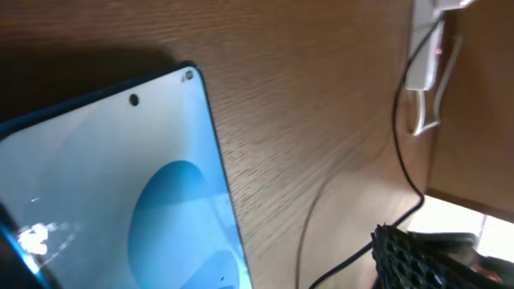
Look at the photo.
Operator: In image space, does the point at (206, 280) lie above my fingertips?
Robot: no
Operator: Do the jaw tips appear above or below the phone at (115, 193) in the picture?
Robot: below
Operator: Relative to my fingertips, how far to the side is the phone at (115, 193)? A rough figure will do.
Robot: left: 0.04 metres
